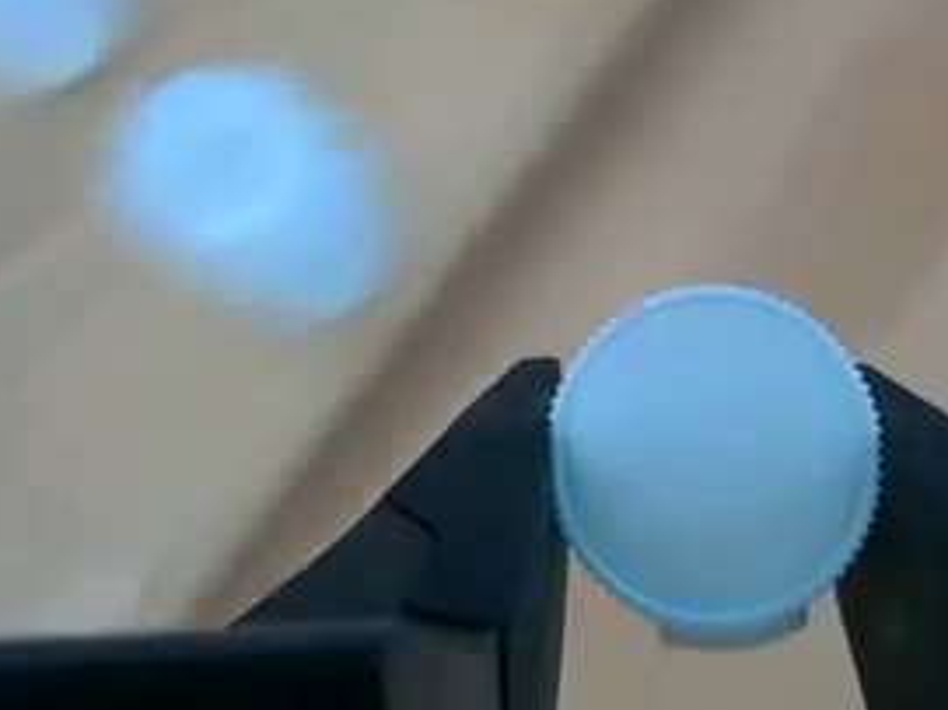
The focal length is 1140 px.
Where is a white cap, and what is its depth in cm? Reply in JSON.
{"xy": [715, 428], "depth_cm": 8.8}
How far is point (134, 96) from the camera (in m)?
0.244
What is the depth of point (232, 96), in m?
0.179
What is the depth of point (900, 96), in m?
0.291
